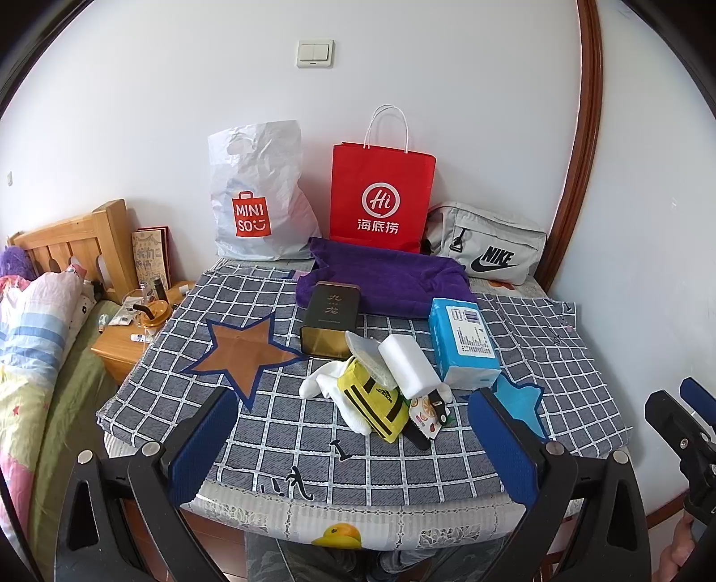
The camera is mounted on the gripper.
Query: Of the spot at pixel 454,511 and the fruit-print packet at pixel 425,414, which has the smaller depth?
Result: The spot at pixel 454,511 is nearer.
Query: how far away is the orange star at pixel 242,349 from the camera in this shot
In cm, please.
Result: Looks like 40.9 centimeters.
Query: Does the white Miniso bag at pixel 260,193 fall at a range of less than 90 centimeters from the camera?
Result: yes
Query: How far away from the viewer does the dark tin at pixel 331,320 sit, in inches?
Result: The depth is 15.6 inches.
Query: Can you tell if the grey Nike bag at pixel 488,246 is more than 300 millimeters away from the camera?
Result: yes
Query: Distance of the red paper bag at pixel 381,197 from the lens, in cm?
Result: Roughly 58.2 centimeters from the viewpoint.
